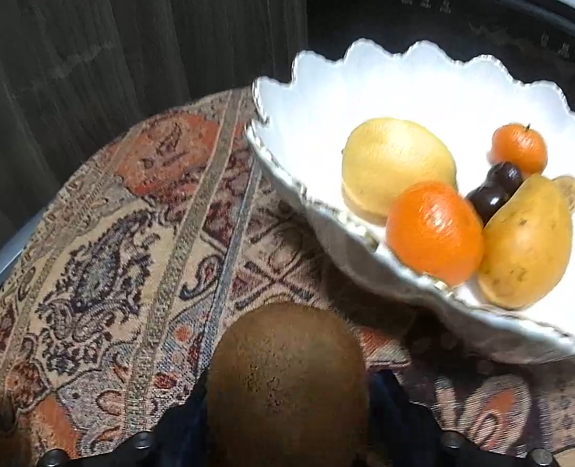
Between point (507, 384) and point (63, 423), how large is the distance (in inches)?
8.39

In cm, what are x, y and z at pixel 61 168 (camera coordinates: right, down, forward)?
(-27.7, -9.4, 32.9)

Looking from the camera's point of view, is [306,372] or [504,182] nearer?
[306,372]

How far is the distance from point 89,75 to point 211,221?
0.953 ft

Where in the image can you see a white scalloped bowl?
(396,60)

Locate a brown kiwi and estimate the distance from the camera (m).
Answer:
[286,403], 0.076 m

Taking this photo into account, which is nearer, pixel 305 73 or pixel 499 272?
pixel 499 272

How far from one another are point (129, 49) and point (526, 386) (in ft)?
1.60

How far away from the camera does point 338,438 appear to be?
0.251 ft

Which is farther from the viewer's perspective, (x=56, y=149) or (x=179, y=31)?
(x=179, y=31)

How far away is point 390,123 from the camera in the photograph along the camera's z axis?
0.15m

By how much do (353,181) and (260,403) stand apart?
11.4 centimetres

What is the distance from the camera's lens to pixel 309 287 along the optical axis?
15.5cm

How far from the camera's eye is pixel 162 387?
0.12 m

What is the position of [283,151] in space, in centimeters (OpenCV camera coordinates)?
(-0.2, -3.9, 15.0)

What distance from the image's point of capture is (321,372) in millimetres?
81

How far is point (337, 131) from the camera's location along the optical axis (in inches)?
8.15

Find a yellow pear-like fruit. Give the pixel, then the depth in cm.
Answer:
(528,244), 10.9 cm

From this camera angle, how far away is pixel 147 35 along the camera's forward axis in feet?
1.10

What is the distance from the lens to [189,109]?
328mm
